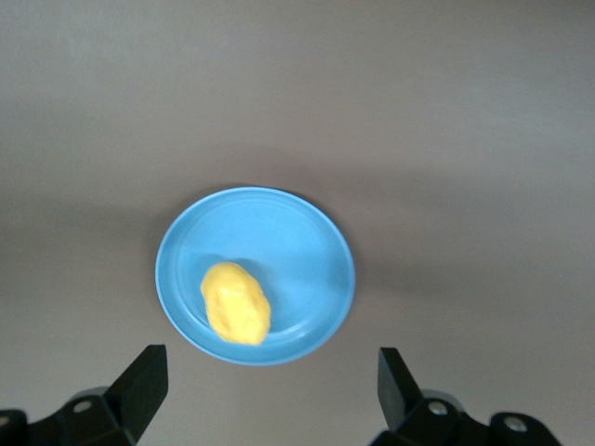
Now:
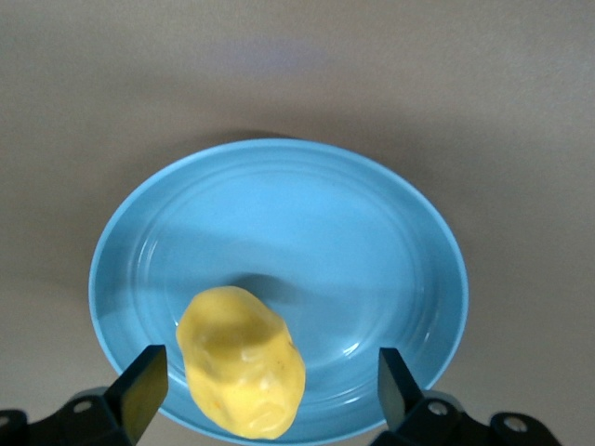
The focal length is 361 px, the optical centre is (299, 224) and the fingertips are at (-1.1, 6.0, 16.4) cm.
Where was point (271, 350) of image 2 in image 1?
[250, 291]
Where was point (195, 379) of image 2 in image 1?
[211, 309]
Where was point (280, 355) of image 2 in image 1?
[254, 295]
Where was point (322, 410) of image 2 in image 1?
[286, 342]
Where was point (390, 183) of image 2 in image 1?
[310, 210]
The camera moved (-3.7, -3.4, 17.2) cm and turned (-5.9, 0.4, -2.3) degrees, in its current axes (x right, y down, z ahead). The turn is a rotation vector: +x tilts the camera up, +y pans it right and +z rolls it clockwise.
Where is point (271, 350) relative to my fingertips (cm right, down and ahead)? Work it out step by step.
In image 1: (250, 291)
Lens distortion: small
Corrected for the turn = (250, 291) rotated by (5.9, -0.4, 2.3) degrees = (246, 251)
Parallax in y = 251 − 350 = -99 px
Pixels from centre = 251 − 224 = 27 px
Depth = (focal length × move down − pixels from centre × move ahead) / parallax = (361 × (-3.4) − 27 × 17.2) / (-99) = (-1227.4 − 464.4) / (-99) = -1691.8 / (-99) = 17.1 cm
Right of the camera = (x − centre x) × depth / focal length = (271 − 299) × 17.1 / 361 = -1.3 cm
Down from the camera = (y − centre y) × depth / focal length = (350 − 224) × 17.1 / 361 = 6.0 cm
Offset = (right, down, depth) − fingertips = (-1.3, 6.0, 17.1) − (-1.1, 6.0, 16.4) = (-0.2, 0.0, 0.7) cm
Would closing now pinch that exact spot? maybe
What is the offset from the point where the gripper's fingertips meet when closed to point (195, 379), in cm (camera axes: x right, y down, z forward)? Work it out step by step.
In image 1: (211, 309)
Lens distortion: small
Corrected for the turn = (211, 309) rotated by (5.9, -0.4, 2.3) degrees = (207, 267)
Parallax in y = 267 − 379 = -112 px
Pixels from centre = 267 − 224 = 43 px
Depth = (focal length × move down − pixels from centre × move ahead) / parallax = (361 × (-3.4) − 43 × 17.2) / (-112) = (-1227.4 − 739.6) / (-112) = -1967 / (-112) = 17.6 cm
Right of the camera = (x − centre x) × depth / focal length = (195 − 299) × 17.6 / 361 = -5.1 cm
Down from the camera = (y − centre y) × depth / focal length = (379 − 224) × 17.6 / 361 = 7.6 cm
Offset = (right, down, depth) − fingertips = (-5.1, 7.6, 17.6) − (-1.1, 6.0, 16.4) = (-4.0, 1.6, 1.2) cm
Would closing now pinch that exact spot? maybe
